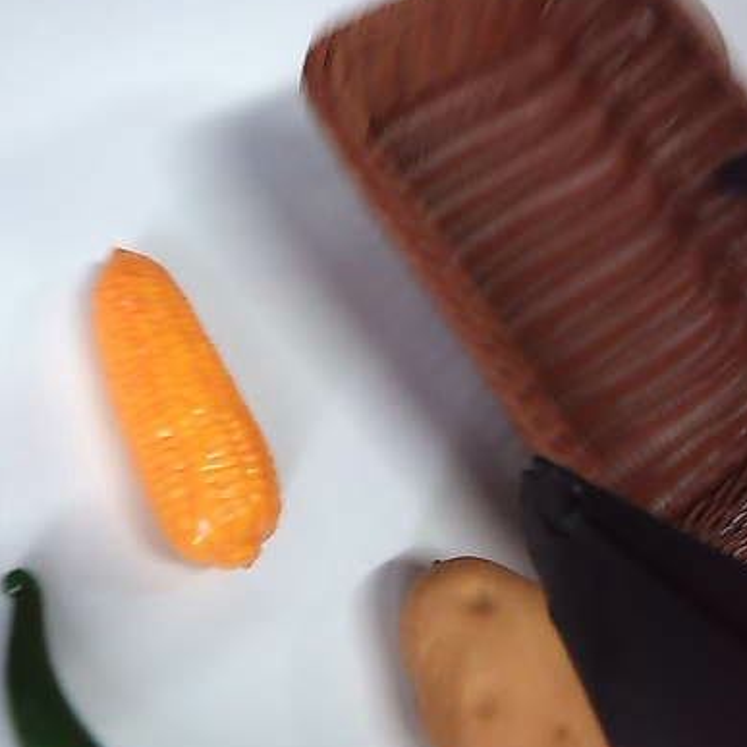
Reading the scene right to left like a line of text, which comes first, the potato or the corn?
1: the corn 2: the potato
Answer: 2
If a scanner moves across this frame right to left, which of the potato or the corn gets scanned earlier?
1: the corn 2: the potato
Answer: 2
Of the left or right border of the picture, which does the wicker basket at (535, 114) sit away from?
1: left 2: right
Answer: 1
